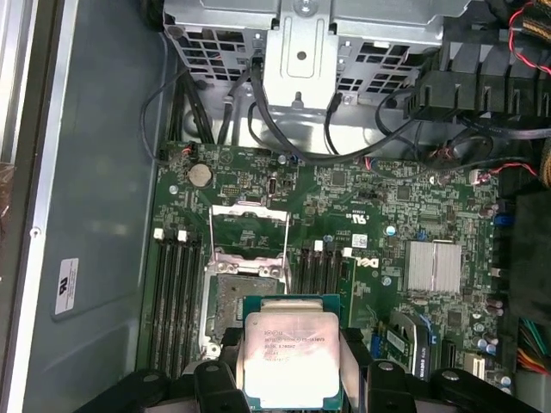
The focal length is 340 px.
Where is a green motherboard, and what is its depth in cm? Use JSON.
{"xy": [397, 245], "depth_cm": 29.9}
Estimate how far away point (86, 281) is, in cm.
21.1
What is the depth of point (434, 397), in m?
0.105
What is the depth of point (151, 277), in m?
0.300
